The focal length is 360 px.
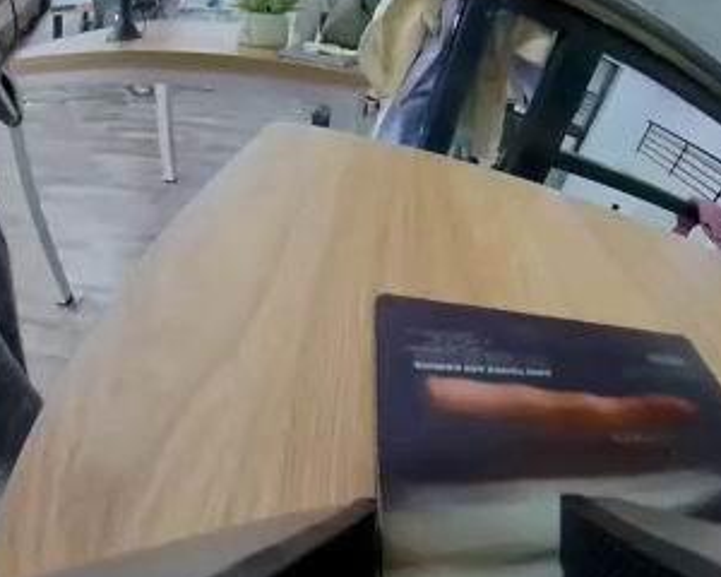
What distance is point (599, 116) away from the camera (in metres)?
5.451

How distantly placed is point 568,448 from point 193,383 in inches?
5.76

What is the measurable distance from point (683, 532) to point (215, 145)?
2602 millimetres

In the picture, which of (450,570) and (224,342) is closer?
(450,570)

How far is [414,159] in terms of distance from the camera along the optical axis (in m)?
0.360

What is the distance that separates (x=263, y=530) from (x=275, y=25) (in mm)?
981

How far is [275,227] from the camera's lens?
219mm

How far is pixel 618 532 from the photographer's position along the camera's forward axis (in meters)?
0.063

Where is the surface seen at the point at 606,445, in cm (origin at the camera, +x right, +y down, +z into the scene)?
(10.2, 6.8, 12.0)

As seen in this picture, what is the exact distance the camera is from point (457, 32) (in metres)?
0.400

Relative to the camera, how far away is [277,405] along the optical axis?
12.8 centimetres

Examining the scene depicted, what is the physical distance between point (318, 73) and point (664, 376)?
2.508 ft

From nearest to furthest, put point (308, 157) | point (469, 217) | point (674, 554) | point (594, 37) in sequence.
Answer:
1. point (674, 554)
2. point (469, 217)
3. point (308, 157)
4. point (594, 37)

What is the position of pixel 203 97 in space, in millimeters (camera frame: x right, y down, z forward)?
(-1416, -1630, 3036)

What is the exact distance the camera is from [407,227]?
245mm

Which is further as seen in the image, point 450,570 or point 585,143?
point 585,143

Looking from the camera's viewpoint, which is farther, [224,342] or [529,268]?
[529,268]

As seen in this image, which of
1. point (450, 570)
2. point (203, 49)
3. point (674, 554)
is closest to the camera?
point (674, 554)

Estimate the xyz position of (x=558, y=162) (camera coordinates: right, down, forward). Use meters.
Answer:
(0.294, -0.204, 0.487)

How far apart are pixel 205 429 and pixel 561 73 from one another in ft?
1.771

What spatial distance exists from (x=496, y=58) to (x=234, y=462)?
584 millimetres

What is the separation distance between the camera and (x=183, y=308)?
0.159m

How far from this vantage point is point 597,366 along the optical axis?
0.525ft
